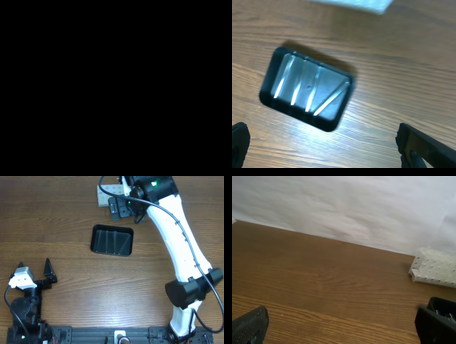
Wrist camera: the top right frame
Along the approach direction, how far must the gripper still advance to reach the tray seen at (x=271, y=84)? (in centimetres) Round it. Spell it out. Twenty-three centimetres
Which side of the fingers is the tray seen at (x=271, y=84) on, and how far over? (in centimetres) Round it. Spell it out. Twelve centimetres to the left
